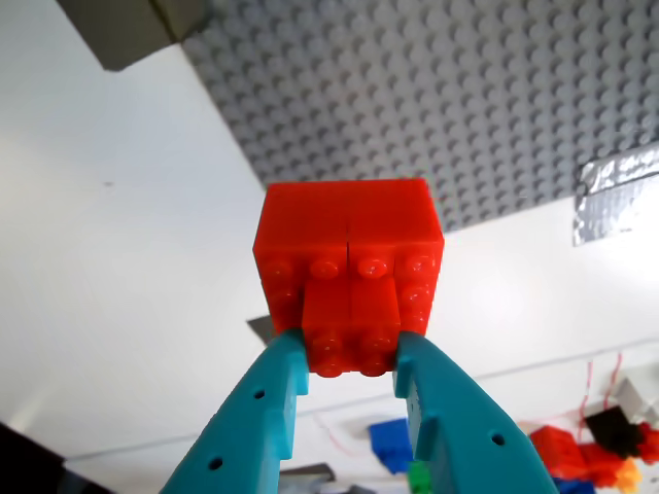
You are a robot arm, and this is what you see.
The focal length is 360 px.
The distance from the camera to pixel (615, 427) is 0.247 m.
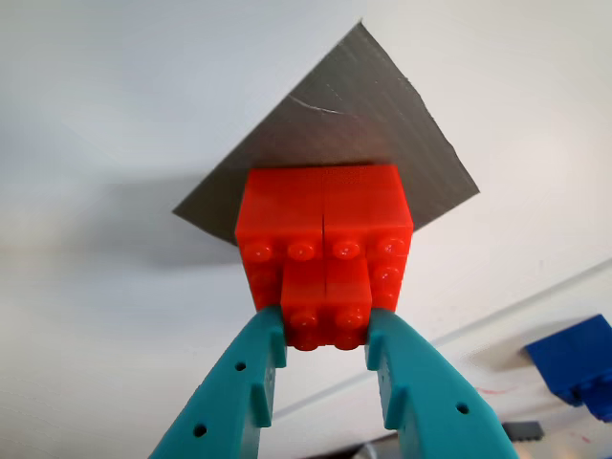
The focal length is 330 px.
The distance from the camera to pixel (547, 367) is 0.133 m.
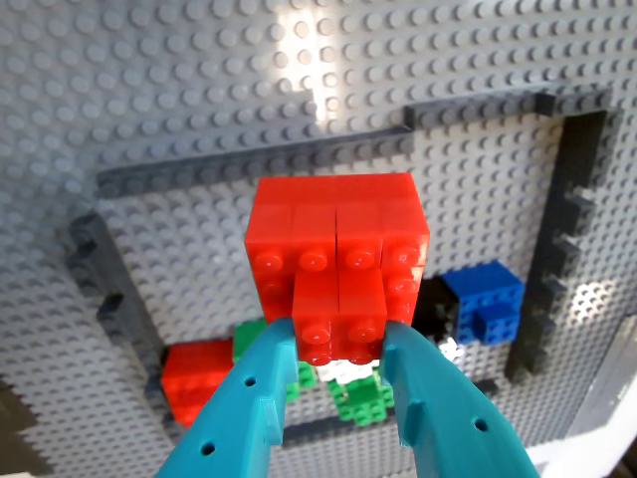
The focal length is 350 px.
The distance from the camera to pixel (530, 207) is 0.162 m.
